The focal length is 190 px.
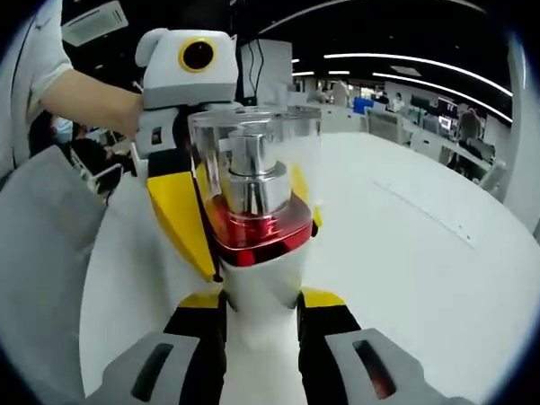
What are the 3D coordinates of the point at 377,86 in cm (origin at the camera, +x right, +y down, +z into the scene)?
(331.8, -354.2, 433.0)

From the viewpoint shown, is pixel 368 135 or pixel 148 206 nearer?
pixel 148 206

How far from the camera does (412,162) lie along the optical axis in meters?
0.567

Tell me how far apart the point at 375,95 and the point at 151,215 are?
20.785 ft

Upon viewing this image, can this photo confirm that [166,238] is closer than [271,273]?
No

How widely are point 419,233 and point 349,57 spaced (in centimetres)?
628.0

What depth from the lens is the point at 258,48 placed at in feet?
11.462

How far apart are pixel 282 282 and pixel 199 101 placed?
0.463ft

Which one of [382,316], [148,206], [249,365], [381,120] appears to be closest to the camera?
[249,365]

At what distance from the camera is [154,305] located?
0.497ft

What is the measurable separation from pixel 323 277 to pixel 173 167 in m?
0.179

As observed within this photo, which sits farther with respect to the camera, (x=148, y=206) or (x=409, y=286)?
(x=148, y=206)

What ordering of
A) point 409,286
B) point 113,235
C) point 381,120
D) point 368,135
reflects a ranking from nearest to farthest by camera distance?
point 409,286, point 113,235, point 368,135, point 381,120

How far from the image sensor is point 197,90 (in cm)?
12.0

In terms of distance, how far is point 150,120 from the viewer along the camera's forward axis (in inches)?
4.44

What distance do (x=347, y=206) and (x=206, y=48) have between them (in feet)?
0.989

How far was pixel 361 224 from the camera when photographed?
26.8 cm

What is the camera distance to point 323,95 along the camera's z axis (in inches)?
162.74

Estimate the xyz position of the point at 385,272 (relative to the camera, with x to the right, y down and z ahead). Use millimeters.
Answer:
(141, 83, 188)

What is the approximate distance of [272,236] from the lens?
67 millimetres

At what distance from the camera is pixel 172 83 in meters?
0.104

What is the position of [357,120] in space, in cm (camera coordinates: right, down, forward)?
(116.5, -108.9, 218.1)

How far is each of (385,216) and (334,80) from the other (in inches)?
245.51
